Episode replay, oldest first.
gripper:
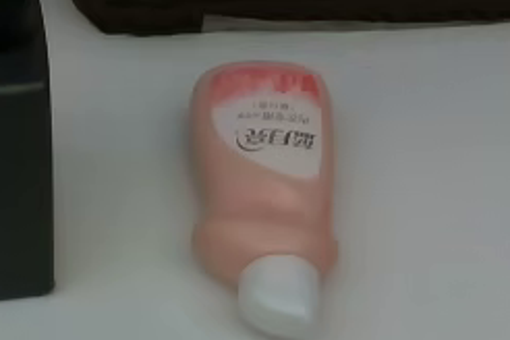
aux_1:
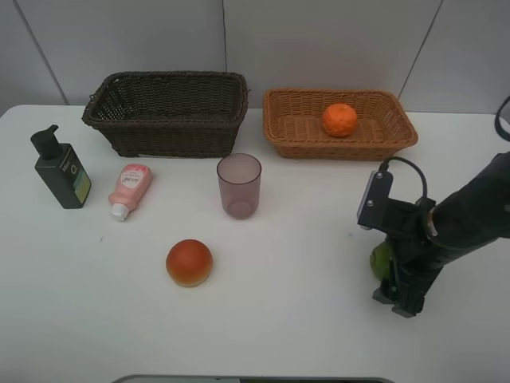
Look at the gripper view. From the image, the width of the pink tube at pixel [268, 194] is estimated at 4.8 centimeters.
